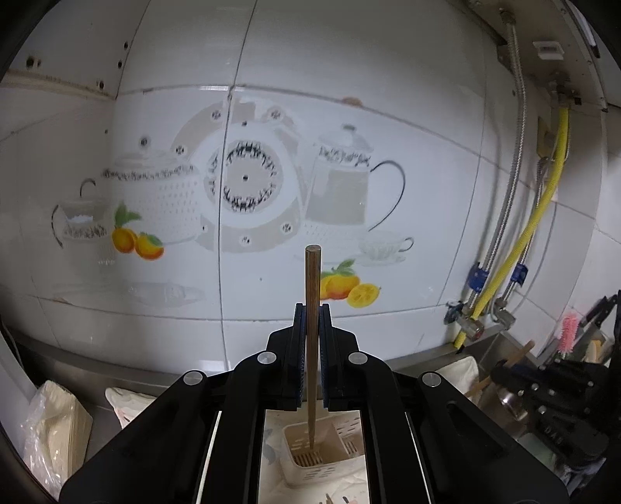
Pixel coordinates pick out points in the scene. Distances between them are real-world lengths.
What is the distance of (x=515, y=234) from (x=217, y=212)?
524 millimetres

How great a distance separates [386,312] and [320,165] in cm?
22.4

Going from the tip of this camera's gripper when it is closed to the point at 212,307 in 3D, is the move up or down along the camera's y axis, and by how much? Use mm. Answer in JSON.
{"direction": "down", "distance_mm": 30}

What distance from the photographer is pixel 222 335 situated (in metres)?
0.271

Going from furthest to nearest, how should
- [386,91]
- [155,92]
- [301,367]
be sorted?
[386,91], [155,92], [301,367]

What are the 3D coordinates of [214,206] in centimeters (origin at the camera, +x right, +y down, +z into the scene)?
(-9.3, -4.2, 21.1)

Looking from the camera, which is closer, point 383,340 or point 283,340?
point 283,340

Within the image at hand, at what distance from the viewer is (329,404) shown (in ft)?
0.217

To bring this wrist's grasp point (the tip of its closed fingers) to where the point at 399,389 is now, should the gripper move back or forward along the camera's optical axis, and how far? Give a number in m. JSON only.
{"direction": "back", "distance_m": 0.065}

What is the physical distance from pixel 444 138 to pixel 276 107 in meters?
0.207

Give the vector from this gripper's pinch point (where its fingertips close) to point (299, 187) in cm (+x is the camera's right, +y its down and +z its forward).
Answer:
(-1.3, -9.6, 9.5)

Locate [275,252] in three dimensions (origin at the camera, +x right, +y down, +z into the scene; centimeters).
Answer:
(-3.9, 0.2, 24.6)

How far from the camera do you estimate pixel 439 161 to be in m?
0.253

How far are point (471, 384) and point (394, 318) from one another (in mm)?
356

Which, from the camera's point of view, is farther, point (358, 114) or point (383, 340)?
point (383, 340)

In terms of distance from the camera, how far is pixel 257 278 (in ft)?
0.829

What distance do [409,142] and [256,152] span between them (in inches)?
6.59

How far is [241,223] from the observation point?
225 millimetres

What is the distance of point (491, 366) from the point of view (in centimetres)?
46.1

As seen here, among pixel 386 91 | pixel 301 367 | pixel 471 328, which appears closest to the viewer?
pixel 301 367

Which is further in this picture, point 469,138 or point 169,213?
point 469,138

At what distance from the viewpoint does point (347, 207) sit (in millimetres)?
247

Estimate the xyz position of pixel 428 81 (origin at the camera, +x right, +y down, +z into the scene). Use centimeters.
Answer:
(13.9, -20.4, 20.9)

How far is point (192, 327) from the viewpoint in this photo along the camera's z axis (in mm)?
256

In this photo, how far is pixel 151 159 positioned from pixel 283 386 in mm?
220

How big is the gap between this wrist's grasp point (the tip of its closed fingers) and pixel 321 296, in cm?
15.5

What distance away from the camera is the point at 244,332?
27.6cm
